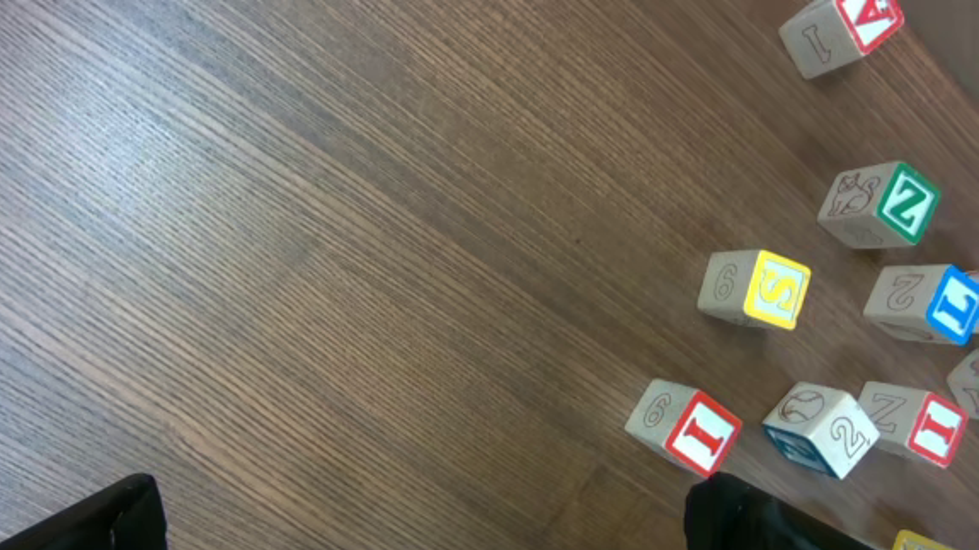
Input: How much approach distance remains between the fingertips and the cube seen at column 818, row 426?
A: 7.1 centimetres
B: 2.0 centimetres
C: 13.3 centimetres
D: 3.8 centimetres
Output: C
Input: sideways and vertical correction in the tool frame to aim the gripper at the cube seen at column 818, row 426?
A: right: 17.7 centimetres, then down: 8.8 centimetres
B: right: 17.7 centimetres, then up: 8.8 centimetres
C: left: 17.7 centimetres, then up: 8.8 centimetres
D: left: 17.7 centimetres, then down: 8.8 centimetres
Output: A
